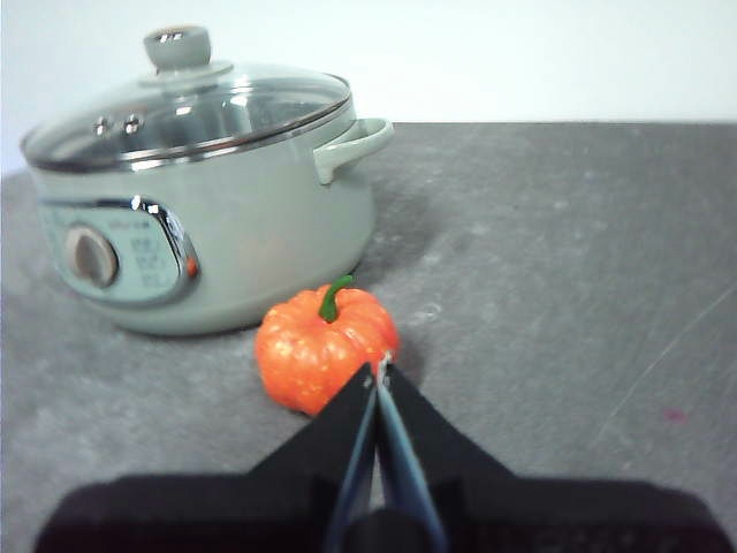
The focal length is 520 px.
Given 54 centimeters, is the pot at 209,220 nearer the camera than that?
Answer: yes
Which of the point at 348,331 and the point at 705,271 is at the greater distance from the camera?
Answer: point at 705,271
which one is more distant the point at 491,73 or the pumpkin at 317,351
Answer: point at 491,73
